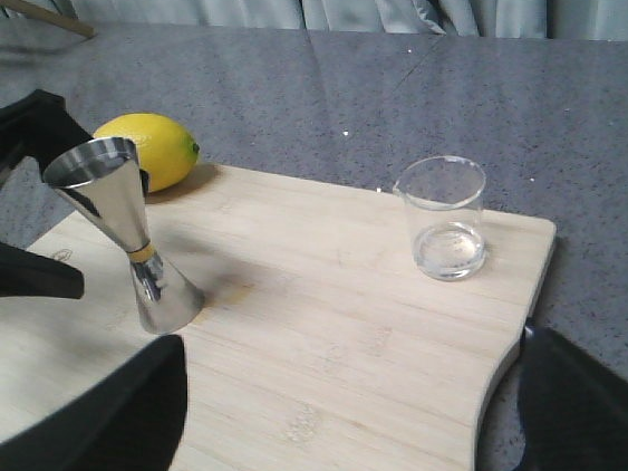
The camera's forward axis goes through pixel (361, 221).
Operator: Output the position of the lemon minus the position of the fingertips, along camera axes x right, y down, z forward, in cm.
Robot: -15.0, -8.8, 30.8
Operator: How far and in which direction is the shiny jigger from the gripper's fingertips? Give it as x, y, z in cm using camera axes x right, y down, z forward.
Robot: -13.9, -5.5, 16.9
